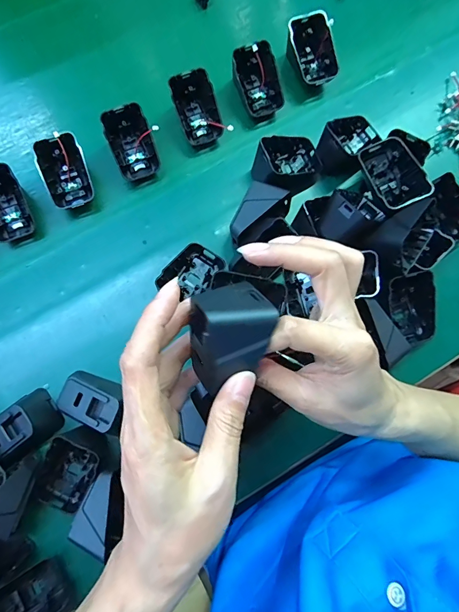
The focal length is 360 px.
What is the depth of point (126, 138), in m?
0.37
